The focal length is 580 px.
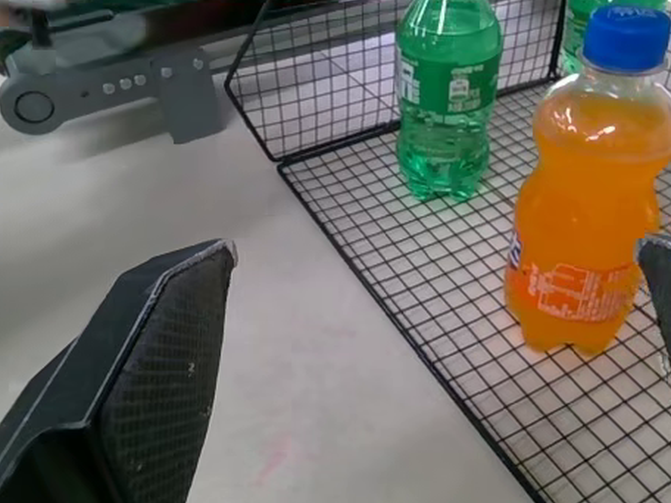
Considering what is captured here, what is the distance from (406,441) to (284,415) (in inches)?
2.32

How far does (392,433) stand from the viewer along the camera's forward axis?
0.266 metres

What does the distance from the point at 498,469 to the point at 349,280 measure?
0.448 ft

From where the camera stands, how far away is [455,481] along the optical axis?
0.247 meters

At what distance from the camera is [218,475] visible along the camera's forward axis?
0.258m

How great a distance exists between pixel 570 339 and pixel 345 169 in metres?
0.212

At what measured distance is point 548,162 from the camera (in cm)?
22.3

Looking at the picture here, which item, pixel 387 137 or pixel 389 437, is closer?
pixel 389 437

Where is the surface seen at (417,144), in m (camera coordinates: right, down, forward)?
(0.051, -0.067, 0.358)

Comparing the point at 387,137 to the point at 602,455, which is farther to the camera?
the point at 387,137

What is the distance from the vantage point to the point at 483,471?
0.249 meters

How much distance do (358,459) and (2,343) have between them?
0.206 metres

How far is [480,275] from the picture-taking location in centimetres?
33.3

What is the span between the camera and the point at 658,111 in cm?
20.2

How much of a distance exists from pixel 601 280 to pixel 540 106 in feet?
0.259

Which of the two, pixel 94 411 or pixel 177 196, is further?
pixel 177 196

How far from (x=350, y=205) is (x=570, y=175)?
7.57 inches

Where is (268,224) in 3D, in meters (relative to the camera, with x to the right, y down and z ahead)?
(-0.044, -0.018, 0.386)

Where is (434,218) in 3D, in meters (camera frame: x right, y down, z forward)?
(0.065, -0.022, 0.377)

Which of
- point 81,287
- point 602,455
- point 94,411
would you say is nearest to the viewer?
point 94,411

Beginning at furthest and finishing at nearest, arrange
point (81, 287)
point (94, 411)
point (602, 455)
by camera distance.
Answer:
point (81, 287), point (602, 455), point (94, 411)

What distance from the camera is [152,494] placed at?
2.73 inches

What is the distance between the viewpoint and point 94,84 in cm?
40.5
